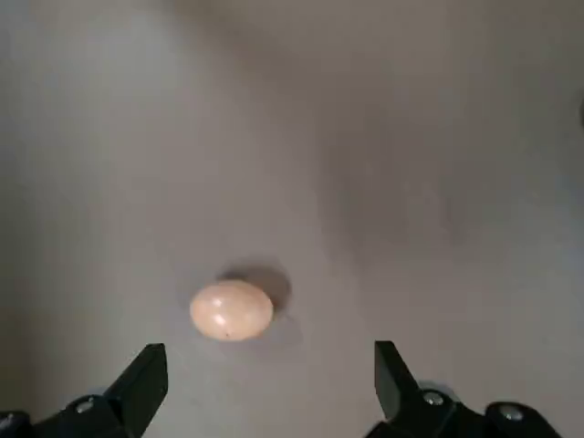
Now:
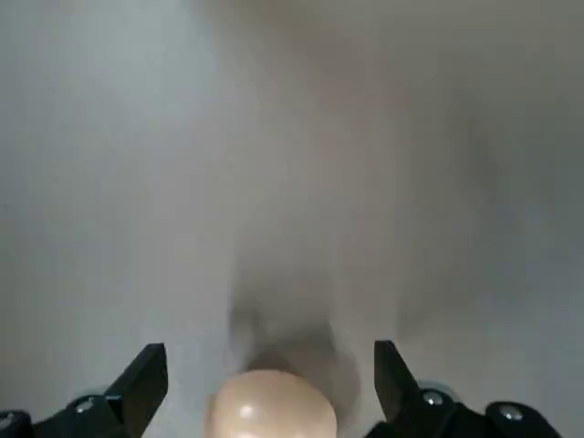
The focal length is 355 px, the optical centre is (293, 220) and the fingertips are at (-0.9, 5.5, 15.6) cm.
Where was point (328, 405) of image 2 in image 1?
[267, 297]
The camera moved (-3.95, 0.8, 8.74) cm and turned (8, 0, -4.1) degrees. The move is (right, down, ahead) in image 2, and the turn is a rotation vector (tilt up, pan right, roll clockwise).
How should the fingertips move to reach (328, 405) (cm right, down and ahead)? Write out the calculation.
In image 1: (267, 297)
Lens distortion: small
Without the rotation = (267, 297) rotated by (-8, 0, 4.1) degrees = (258, 349)
Parallax in x = 258 - 328 = -70 px
Pixels from centre = 258 - 293 = -35 px
Depth = (focal length × move right - pixels from centre × move ahead) / parallax = (355 × (-3.95) - (-35) × 8.74) / (-70) = (-1402.25 - (-305.9)) / (-70) = -1096.35 / (-70) = 15.7 cm
Right of the camera = (x - centre x) × depth / focal length = (328 - 293) × 15.7 / 355 = 1.5 cm
Down from the camera = (y - centre y) × depth / focal length = (405 - 220) × 15.7 / 355 = 8.2 cm
Offset = (right, down, depth) - fingertips = (1.5, 8.2, 15.7) - (-0.9, 5.5, 15.6) = (2.4, 2.7, 0.1) cm
Between the fingers? no
